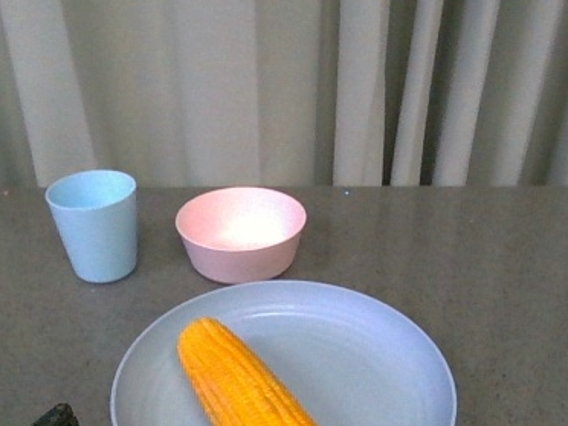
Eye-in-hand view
Seen from the wrist camera, is moving the cup toward the bowl @ column 240, row 232 a move to the right or to the left?
right

Assess: is the cup too wide for a finger spread of 0.03 meters?
yes

